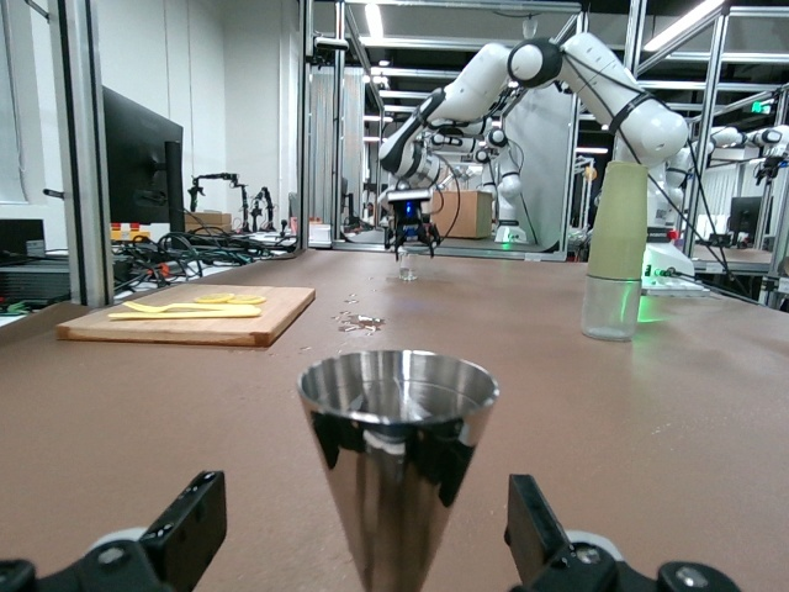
In the end effector frame, the vertical misalignment between the approach axis and the jigger at pixel (414,465) is 3.4 cm up.
To be in line with the jigger at pixel (414,465), the fingertips should slide 1.4 cm to the right.
The distance between the lens and the jigger at pixel (414,465) is 9.8 cm.
